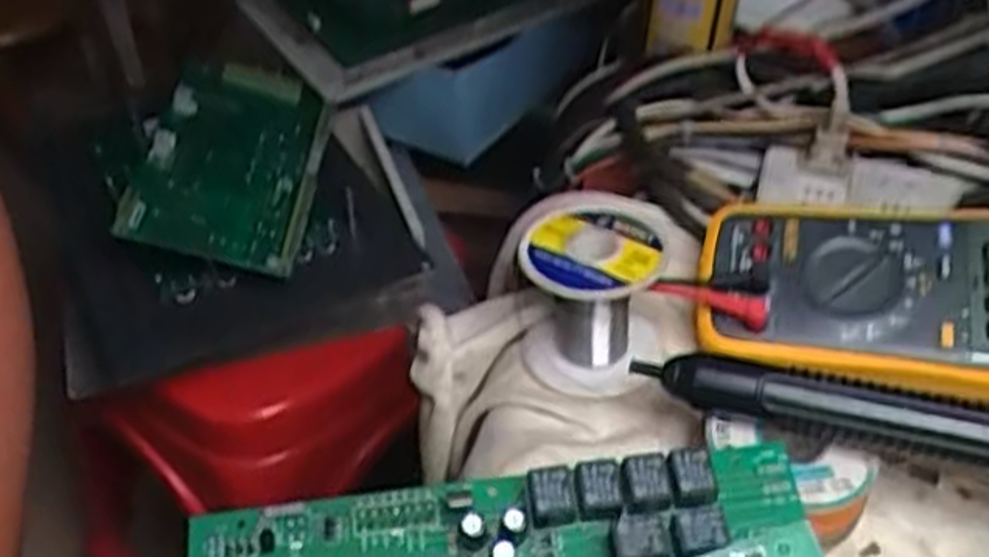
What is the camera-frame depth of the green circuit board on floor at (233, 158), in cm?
73.3
